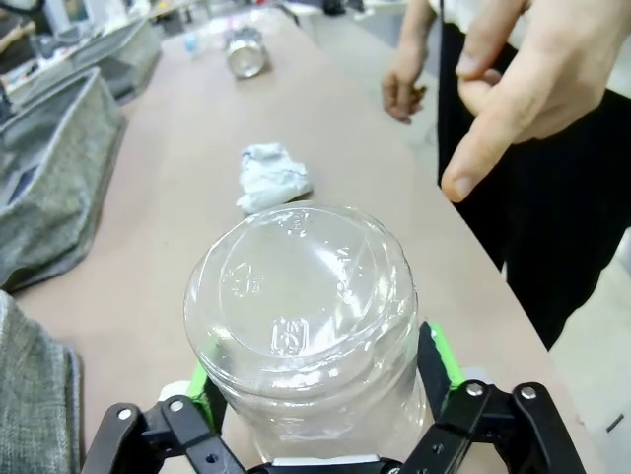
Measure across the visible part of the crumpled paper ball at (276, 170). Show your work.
True size ≈ 4.5 cm
Endpoints: (240, 183), (299, 163)
Apparent size = √((299 - 240)² + (183 - 163)²) = 62 px
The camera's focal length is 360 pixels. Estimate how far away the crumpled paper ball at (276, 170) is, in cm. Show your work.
Distance from the camera = focal length · true size / apparent size = 360 · 4.5 / 62 = 26.1 cm
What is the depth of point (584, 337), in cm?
94.5
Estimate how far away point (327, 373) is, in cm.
9.1
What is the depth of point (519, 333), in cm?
17.0
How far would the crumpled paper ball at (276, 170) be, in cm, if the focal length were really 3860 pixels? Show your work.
Distance from the camera = focal length · true size / apparent size = 3860 · 4.5 / 62 = 280.2 cm
